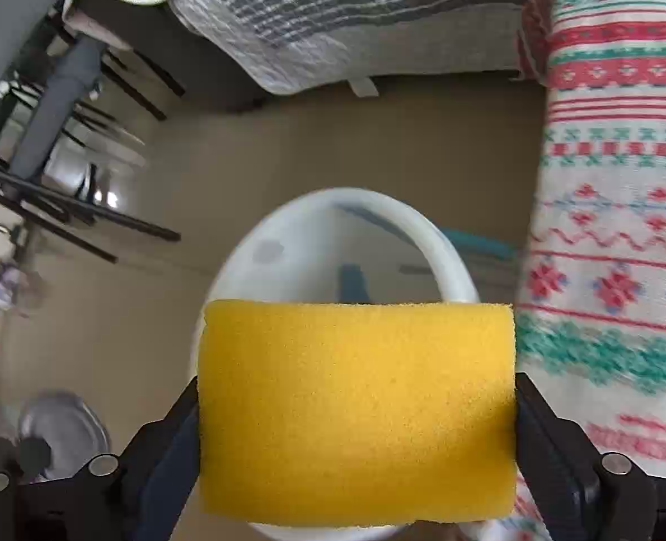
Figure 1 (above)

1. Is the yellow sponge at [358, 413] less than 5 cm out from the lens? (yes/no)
No
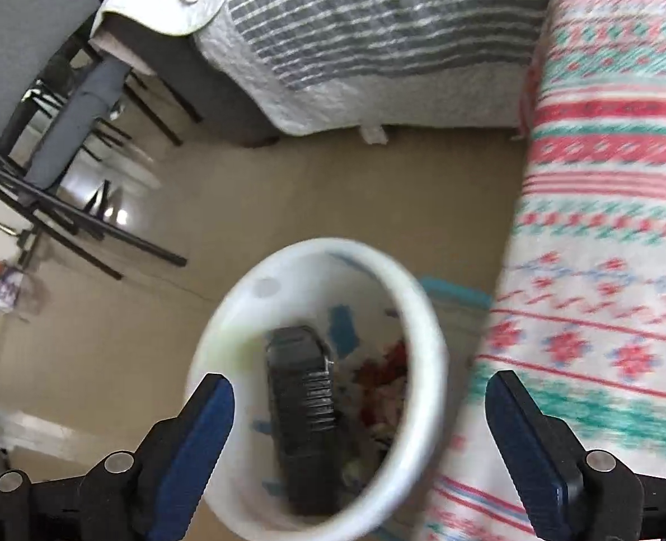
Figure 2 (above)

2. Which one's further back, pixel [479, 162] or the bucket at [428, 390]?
Pixel [479, 162]
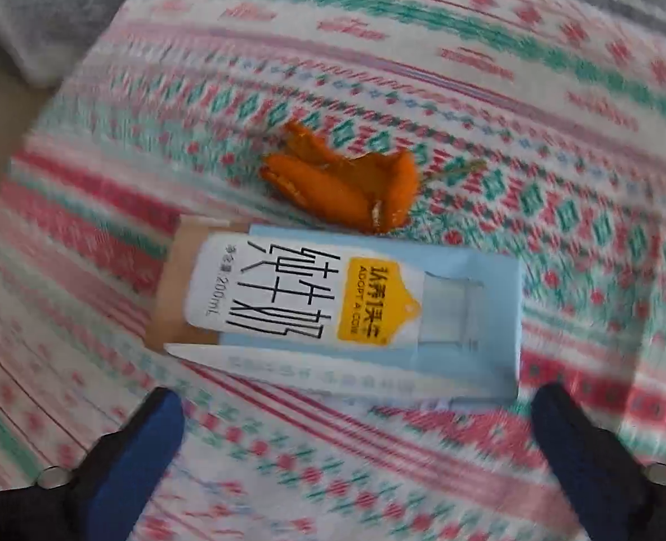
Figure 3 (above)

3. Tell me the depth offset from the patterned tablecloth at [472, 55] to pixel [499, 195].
About -2.5 cm
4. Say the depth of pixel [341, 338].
About 11.6 cm
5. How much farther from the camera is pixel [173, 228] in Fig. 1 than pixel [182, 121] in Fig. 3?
73.5 cm
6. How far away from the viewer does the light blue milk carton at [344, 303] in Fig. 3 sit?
About 11.9 cm
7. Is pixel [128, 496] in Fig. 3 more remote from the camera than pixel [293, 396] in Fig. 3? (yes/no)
No
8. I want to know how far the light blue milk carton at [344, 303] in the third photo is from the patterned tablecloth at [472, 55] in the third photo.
About 16.6 cm
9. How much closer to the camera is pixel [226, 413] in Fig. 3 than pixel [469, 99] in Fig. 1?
37.0 cm
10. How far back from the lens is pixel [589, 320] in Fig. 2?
About 11.3 cm
